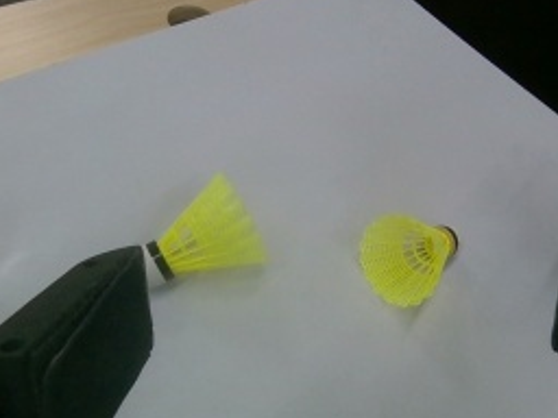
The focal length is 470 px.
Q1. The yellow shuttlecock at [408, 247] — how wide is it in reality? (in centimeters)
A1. 5.9 cm.

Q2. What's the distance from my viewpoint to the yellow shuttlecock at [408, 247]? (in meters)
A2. 0.347 m.

